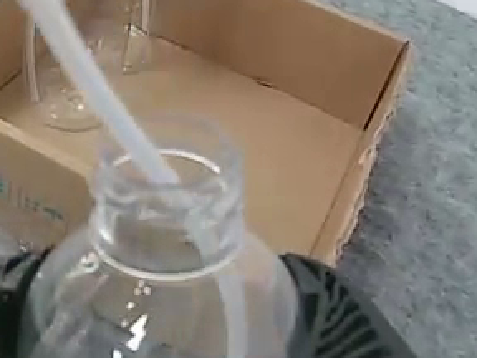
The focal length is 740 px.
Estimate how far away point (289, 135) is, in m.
0.364
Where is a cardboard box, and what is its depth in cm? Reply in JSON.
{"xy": [300, 78], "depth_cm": 37.7}
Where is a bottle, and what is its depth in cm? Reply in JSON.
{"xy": [123, 335], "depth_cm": 10.7}
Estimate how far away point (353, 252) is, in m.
0.313
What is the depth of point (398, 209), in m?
0.337
